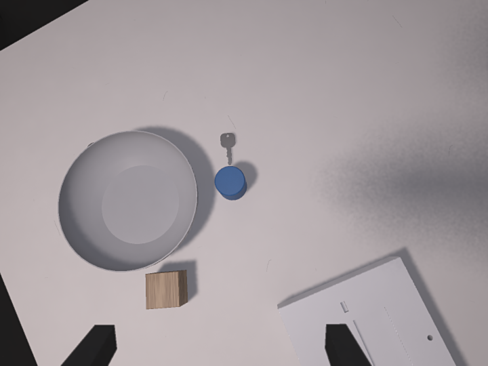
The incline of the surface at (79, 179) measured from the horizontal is 59 degrees.
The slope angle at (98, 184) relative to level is 32 degrees.
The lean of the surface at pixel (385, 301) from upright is 90 degrees.
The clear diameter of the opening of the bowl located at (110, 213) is 16.4 cm.
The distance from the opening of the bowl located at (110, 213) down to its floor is 4.2 cm.
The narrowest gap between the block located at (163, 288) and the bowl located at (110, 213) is 0.6 cm.
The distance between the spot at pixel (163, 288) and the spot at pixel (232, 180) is 14.3 cm.
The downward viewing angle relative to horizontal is 77 degrees.
